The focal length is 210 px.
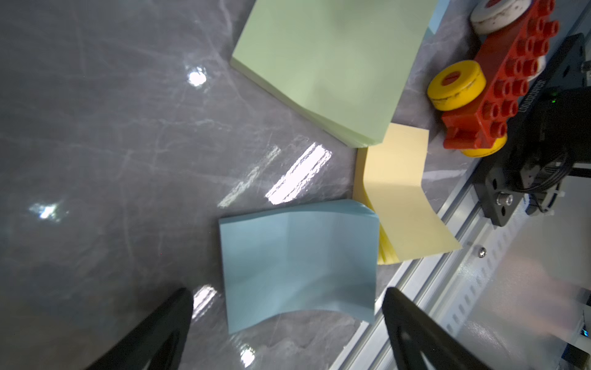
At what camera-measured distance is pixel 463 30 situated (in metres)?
0.150

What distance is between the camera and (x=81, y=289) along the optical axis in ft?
0.266

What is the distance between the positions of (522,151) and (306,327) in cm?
24.5

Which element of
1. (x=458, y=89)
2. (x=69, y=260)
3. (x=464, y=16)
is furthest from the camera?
(x=464, y=16)

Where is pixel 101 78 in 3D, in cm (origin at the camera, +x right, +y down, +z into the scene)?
(-6.8, -3.5, 7.4)

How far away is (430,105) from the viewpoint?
0.147m

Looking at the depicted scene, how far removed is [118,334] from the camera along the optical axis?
0.088 meters

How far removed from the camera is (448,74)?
13.3 cm

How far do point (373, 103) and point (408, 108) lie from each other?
0.060 metres

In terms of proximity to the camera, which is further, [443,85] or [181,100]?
[443,85]

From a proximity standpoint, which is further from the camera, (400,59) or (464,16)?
(464,16)

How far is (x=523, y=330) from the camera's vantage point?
28.9cm

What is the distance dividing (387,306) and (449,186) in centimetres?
12.7

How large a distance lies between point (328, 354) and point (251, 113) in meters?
0.153

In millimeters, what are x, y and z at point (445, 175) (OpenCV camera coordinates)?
(126, -5, 166)

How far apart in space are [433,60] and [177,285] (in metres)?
0.200

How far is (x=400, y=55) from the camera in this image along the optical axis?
0.323 feet

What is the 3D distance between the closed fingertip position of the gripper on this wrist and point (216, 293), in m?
0.037

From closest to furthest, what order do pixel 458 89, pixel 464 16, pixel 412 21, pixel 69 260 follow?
pixel 69 260, pixel 412 21, pixel 458 89, pixel 464 16

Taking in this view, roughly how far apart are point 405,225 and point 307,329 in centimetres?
8.5

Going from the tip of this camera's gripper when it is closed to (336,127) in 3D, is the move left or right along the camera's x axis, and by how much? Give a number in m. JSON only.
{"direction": "right", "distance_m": 0.023}

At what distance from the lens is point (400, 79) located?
0.098 m

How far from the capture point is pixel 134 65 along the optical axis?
7.8 centimetres

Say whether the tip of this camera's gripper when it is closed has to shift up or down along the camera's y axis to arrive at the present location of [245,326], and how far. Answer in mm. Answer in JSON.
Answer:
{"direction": "down", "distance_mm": 17}

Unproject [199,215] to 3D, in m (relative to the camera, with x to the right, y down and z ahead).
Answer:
(-0.041, 0.014, 0.094)

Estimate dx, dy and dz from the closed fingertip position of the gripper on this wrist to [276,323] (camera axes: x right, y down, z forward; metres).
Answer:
(-0.007, 0.027, 0.025)
